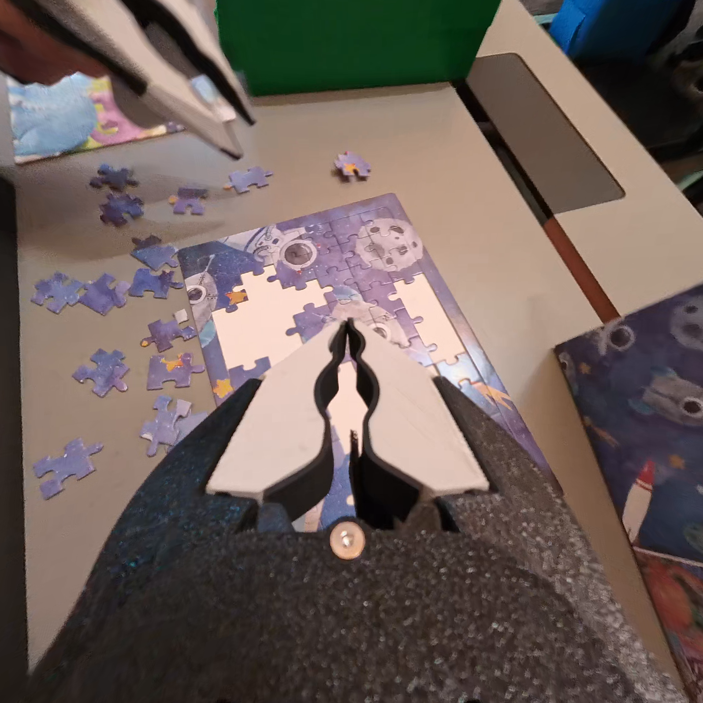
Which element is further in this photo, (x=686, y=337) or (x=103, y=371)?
(x=103, y=371)

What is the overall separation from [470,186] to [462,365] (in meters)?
0.20

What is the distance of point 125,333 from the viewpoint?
0.24 m

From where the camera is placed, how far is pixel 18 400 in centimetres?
21.3

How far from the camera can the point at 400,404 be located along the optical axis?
85 mm

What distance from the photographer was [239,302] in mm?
251

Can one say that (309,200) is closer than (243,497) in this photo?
No

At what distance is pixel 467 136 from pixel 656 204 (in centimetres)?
21.3

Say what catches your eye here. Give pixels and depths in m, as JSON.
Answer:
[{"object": "green box", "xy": [353, 41], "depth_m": 0.305}, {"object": "grey bench", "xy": [437, 159], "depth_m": 0.319}, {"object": "jigsaw puzzle", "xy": [342, 259], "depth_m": 0.271}]

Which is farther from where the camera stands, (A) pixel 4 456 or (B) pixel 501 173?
(B) pixel 501 173

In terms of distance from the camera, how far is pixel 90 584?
5.0 centimetres

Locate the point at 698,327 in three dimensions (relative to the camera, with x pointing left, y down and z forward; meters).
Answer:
(-0.194, -0.014, 0.165)

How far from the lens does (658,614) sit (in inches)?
7.56

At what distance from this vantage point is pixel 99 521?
19.2 cm

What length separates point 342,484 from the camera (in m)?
0.21

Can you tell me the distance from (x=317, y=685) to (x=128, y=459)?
229 mm

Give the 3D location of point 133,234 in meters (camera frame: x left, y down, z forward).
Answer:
(0.197, -0.106, 0.266)

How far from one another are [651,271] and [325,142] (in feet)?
1.16
